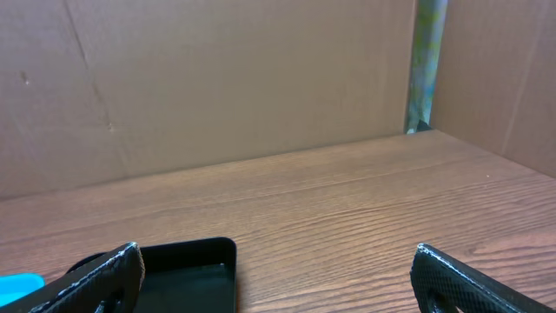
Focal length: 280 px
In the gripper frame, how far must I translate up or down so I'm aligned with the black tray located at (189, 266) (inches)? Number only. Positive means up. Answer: -7.6
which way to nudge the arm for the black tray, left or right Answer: left
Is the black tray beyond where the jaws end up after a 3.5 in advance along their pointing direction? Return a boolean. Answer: True
